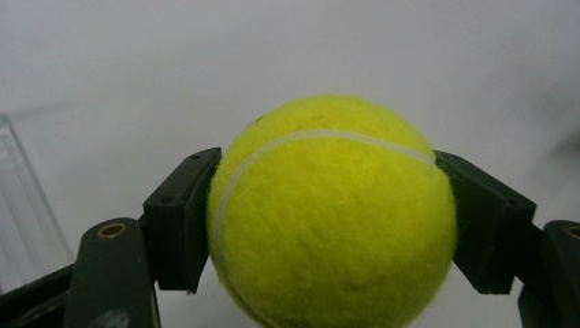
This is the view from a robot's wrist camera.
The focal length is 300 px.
viewer distance to point (282, 103) = 236 mm
point (527, 32) distance to camera = 319 mm
depth to point (115, 85) = 217 mm
range point (282, 103) to point (383, 66) = 104 mm
measured depth of point (383, 66) = 268 mm
farther from viewpoint point (89, 15) vs point (10, 194) = point (89, 15)
measured distance point (10, 194) to point (223, 53) = 172 mm
depth of point (223, 53) = 242 mm
